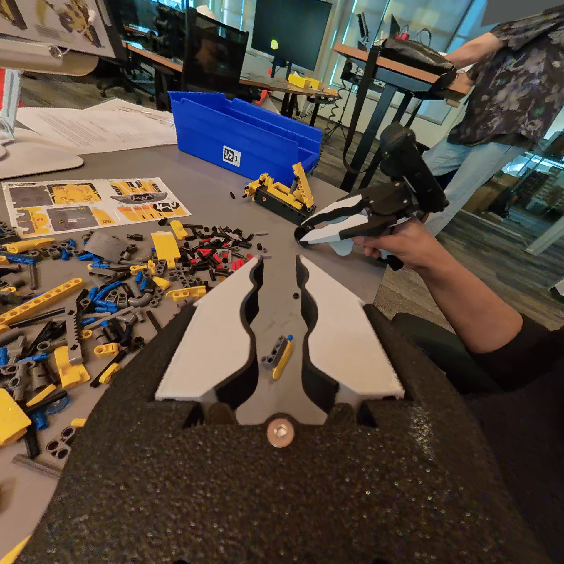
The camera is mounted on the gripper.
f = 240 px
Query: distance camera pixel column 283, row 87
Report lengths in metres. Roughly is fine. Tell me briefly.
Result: Measured from the camera, pixel column 283, row 87 is 2.92 m away.
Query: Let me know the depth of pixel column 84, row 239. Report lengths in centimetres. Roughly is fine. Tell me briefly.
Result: Looking through the camera, pixel column 84, row 239 is about 26 cm away.
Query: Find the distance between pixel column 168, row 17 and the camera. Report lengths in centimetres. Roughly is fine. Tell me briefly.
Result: Pixel column 168, row 17 appears at a camera distance of 183 cm.
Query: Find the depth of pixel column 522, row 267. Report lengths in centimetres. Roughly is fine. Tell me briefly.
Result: The depth of pixel column 522, row 267 is 258 cm.
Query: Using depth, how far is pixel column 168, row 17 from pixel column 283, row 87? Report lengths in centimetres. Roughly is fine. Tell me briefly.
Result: Pixel column 168, row 17 and pixel column 283, row 87 sit about 146 cm from each other.
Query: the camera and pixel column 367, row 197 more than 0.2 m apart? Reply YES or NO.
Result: YES
